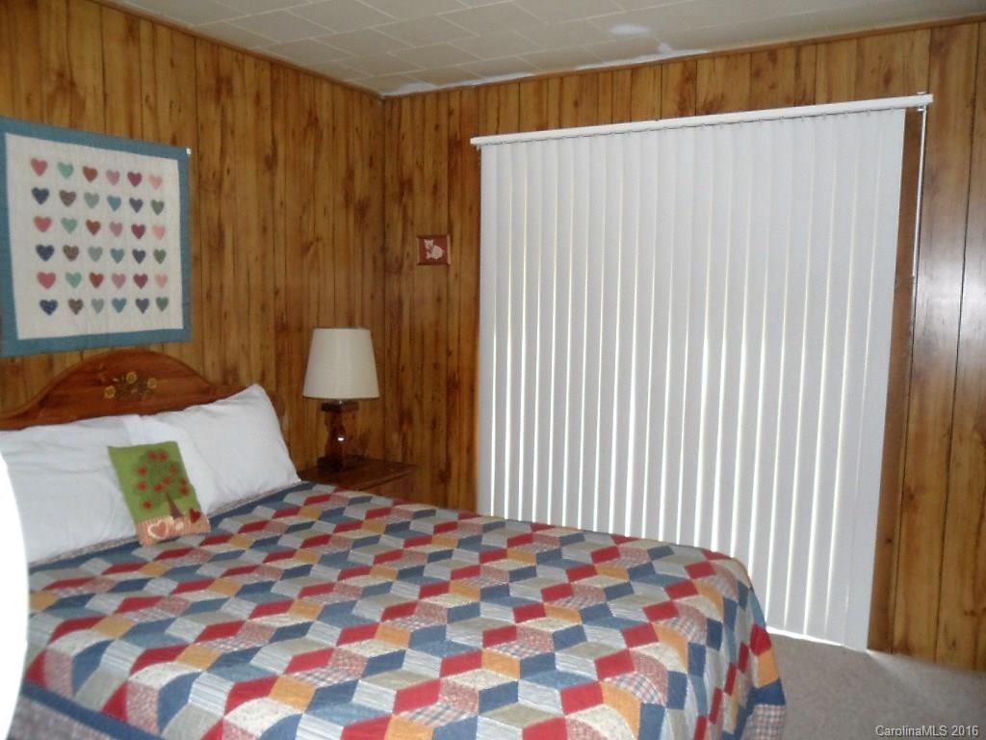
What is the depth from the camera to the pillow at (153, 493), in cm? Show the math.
Edge pixels: (142, 444), (176, 538)
Real span parallel to the image plane ≈ 34.6 cm
Apparent span = sqrt((176 - 142)^2 + (538 - 444)^2) = 100 px
Focal length ≈ 770 px
Distance from the camera = focal length * real span / apparent span = 770 * 34.6 / 100 = 266.4 cm
